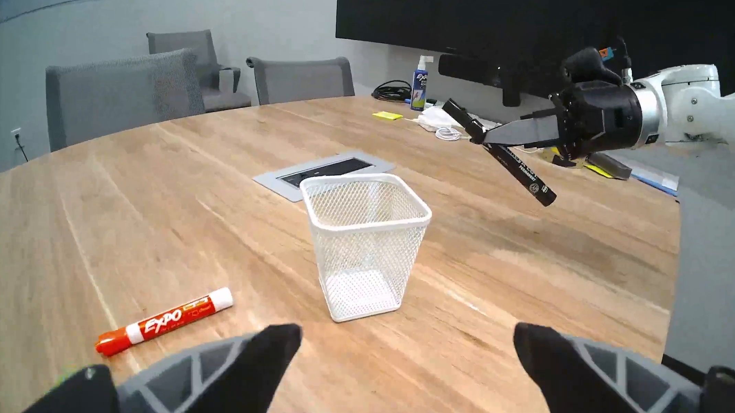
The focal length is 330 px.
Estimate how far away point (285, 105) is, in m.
1.034
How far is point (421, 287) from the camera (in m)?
0.364
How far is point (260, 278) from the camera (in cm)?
34.3
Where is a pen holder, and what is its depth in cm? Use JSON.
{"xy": [386, 233], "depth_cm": 25.9}
